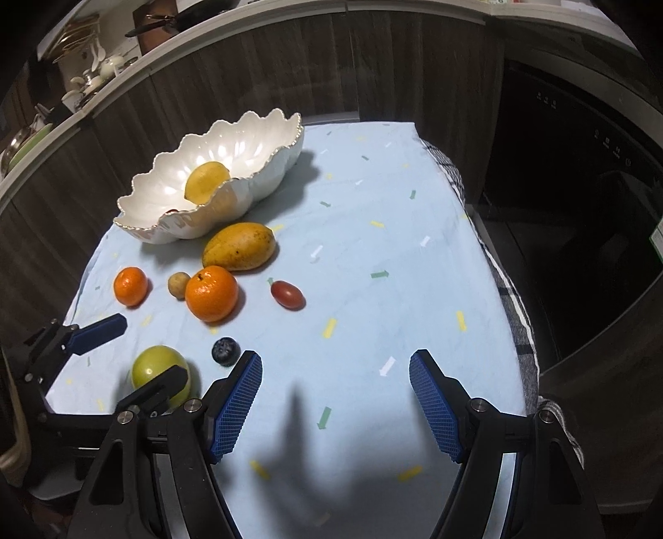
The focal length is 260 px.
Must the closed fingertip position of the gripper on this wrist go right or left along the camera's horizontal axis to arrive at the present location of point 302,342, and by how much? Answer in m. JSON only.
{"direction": "left", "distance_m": 0.025}

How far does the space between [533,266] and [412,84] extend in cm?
56.9

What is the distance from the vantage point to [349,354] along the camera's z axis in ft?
0.55

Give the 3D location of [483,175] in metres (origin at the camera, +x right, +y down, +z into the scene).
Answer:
(0.499, -0.373, 0.698)

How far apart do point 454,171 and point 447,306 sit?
0.21 meters

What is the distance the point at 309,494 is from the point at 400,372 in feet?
0.32

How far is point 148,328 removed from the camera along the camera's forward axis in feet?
0.66

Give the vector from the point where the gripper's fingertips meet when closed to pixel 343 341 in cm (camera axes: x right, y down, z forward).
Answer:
(0.4, 0.2, 4.5)

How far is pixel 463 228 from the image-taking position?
8.34 inches

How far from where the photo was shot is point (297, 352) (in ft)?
0.57

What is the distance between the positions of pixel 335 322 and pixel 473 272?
0.388 feet

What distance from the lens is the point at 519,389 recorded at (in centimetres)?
12.5

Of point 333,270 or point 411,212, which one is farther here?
point 411,212

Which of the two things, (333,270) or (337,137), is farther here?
(337,137)

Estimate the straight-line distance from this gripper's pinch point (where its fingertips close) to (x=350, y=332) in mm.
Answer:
49

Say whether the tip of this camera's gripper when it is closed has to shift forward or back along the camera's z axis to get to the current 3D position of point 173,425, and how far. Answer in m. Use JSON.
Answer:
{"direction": "back", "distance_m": 0.069}

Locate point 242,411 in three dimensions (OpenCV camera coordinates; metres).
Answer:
(-0.037, 0.050, 0.087)

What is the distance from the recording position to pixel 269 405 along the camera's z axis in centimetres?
15.3

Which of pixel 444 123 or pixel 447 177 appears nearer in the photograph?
pixel 447 177

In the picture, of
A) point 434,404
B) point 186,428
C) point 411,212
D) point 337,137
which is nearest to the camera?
point 186,428

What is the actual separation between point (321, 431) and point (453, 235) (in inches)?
7.48

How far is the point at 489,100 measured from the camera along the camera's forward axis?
0.48 metres

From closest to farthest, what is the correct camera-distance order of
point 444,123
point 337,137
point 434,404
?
point 434,404 < point 337,137 < point 444,123

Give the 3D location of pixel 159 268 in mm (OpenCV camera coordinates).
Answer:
(-211, -22, 251)

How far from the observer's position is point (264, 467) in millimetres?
128

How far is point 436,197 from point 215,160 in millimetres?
356

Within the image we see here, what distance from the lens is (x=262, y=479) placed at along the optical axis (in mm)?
122
